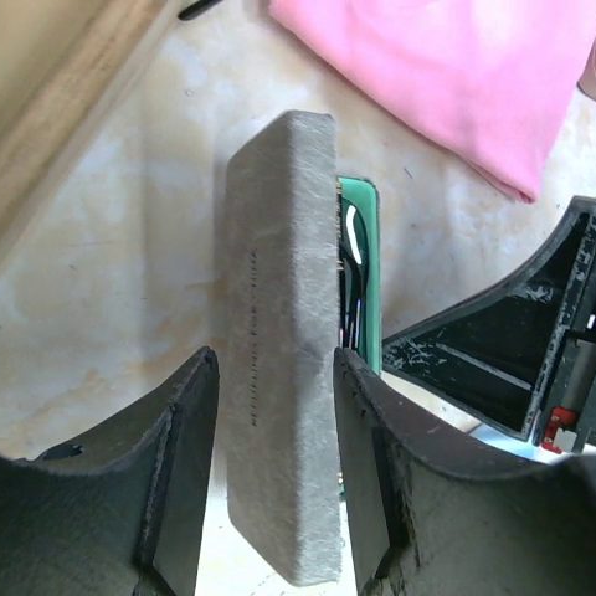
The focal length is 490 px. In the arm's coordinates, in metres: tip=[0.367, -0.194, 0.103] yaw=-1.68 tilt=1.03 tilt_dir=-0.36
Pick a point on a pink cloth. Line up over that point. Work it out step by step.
Pink cloth: pixel (478, 73)
Going straight down, the gripper lands at: (240, 359)
Error right in the picture ~ 0.148 m
Error up in the picture ~ 0.159 m
Picture right, in the arm's axes = (cos(yaw), sin(yaw)) = (cos(-1.68), sin(-1.68)) = (-0.109, -0.994)
Picture up, in the arm's axes = (-sin(yaw), cos(yaw)) = (0.994, -0.109)
Move = error right * picture right + error up * picture up = 0.148 * (-0.109, -0.994) + 0.159 * (0.994, -0.109) = (0.142, -0.164) m
Goal = tip + move = (0.367, -0.194) + (0.142, -0.164) = (0.509, -0.358) m
Length of the move = sqrt(0.142**2 + (-0.164)**2) = 0.217 m
Lined up already (within 0.02 m)? 0.217 >= 0.02, so no
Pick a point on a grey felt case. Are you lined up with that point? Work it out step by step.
Grey felt case: pixel (276, 373)
Going straight down, the gripper lands at: (240, 359)
Error right in the picture ~ 0.007 m
Error up in the picture ~ -0.004 m
Picture right, in the arm's axes = (cos(yaw), sin(yaw)) = (cos(-1.68), sin(-1.68)) = (-0.109, -0.994)
Picture up, in the arm's axes = (-sin(yaw), cos(yaw)) = (0.994, -0.109)
Move = error right * picture right + error up * picture up = 0.007 * (-0.109, -0.994) + (-0.004) * (0.994, -0.109) = (-0.005, -0.007) m
Goal = tip + move = (0.367, -0.194) + (-0.005, -0.007) = (0.362, -0.201) m
Length of the move = sqrt((-0.005)**2 + (-0.007)**2) = 0.009 m
Lined up (within 0.02 m)? 0.009 < 0.02, so yes
